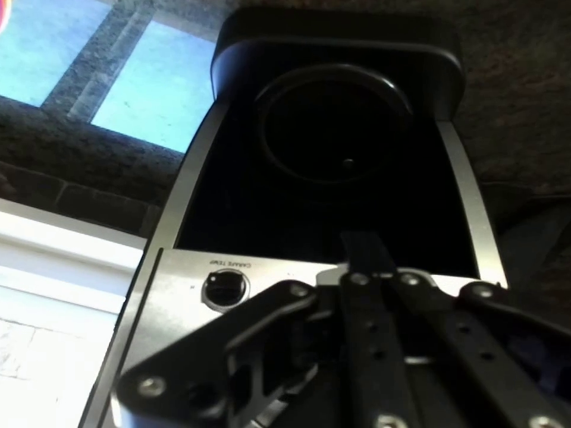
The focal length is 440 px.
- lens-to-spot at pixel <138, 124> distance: 446 mm.
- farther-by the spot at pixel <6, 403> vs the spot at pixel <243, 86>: 141 mm.
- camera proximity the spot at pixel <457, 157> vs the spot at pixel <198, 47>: The spot at pixel <457, 157>.
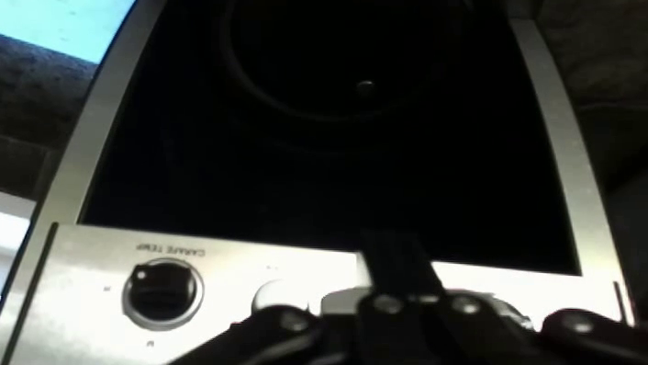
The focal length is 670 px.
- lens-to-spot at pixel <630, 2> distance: 389 mm.
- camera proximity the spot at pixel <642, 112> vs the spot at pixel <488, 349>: The spot at pixel <488, 349>.
